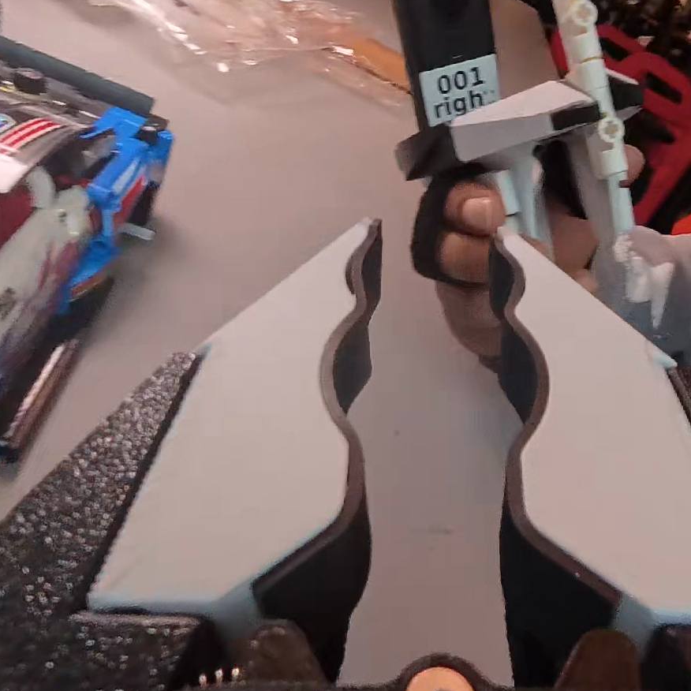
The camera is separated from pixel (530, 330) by 3.9 inches.
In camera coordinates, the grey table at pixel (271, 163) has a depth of 17.6 inches.
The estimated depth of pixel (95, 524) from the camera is 3.1 inches.
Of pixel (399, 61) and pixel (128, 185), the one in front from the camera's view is pixel (128, 185).
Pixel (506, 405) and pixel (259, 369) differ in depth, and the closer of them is pixel (259, 369).
